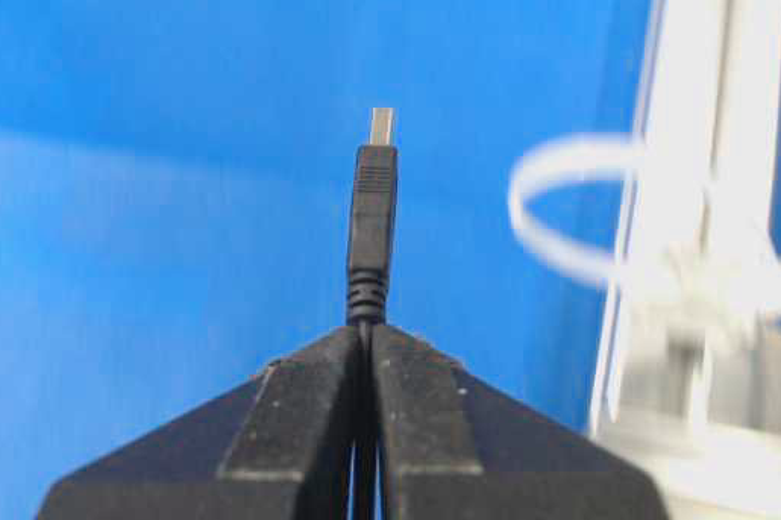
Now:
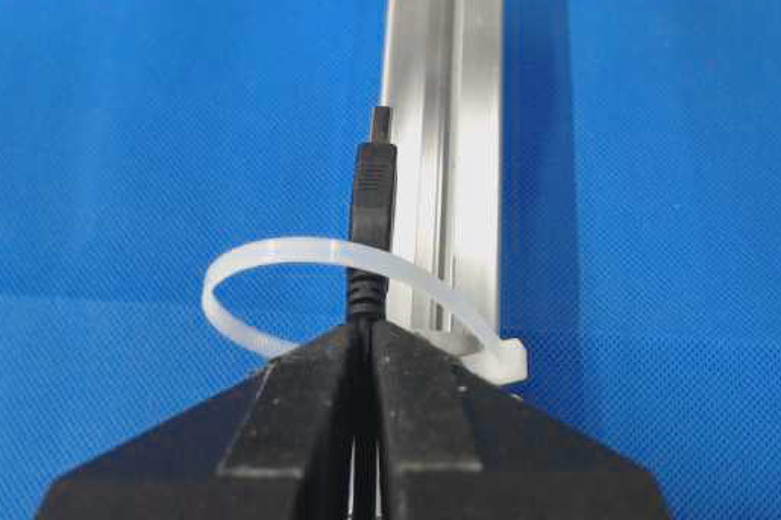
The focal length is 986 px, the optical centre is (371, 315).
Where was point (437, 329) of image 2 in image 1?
[701, 243]
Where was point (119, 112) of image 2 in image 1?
[382, 10]
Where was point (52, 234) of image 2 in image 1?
[314, 121]
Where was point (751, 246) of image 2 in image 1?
out of view
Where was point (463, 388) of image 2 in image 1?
on the gripper
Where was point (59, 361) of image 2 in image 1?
[317, 241]
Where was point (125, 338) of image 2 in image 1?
hidden
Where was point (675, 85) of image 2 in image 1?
out of view
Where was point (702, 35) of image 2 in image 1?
out of view
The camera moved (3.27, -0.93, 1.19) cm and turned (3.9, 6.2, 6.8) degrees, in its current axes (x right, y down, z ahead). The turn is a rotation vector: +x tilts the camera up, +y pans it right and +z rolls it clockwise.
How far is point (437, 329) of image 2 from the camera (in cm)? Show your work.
Same point in image 1: (701, 243)
Lens distortion: small
Without the rotation = (701, 243) rotated by (-3.9, -6.2, -6.8) degrees = (579, 280)
Parallax in x = 579 − 437 = 142 px
Pixels from centre = 579 − 371 = 208 px
Depth = (focal length × move right − pixels from centre × move ahead) / parallax = (986 × 3.27 − 208 × 1.19) / 142 = (3224.22 − 247.52) / 142 = 2976.7 / 142 = 21.0 cm
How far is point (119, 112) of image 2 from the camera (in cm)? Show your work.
Same point in image 1: (382, 10)
Lens distortion: small
Without the rotation = (382, 10) rotated by (-3.9, -6.2, -6.8) degrees = (244, 87)
Parallax in x = 244 − 119 = 125 px
Pixels from centre = 244 − 371 = -127 px
Depth = (focal length × move right − pixels from centre × move ahead) / parallax = (986 × 3.27 − (-127) × 1.19) / 125 = (3224.22 − (-151.13)) / 125 = 3375.35 / 125 = 27.0 cm
